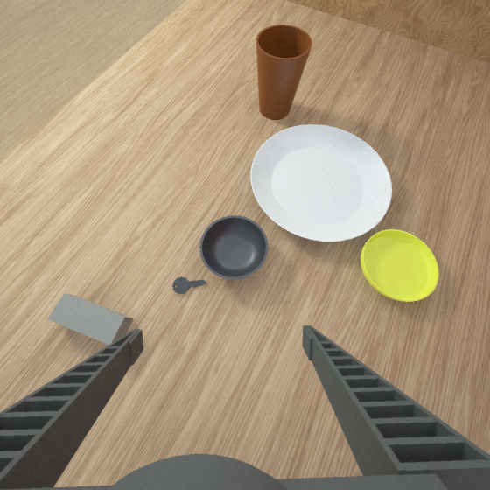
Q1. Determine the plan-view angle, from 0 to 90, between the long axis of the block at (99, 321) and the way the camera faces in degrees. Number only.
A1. 72

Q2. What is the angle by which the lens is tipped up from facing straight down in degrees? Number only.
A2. 21

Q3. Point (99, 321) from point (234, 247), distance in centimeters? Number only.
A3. 17

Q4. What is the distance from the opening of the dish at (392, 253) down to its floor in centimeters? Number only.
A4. 1

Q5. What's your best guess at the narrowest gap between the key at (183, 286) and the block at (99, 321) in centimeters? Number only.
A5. 6

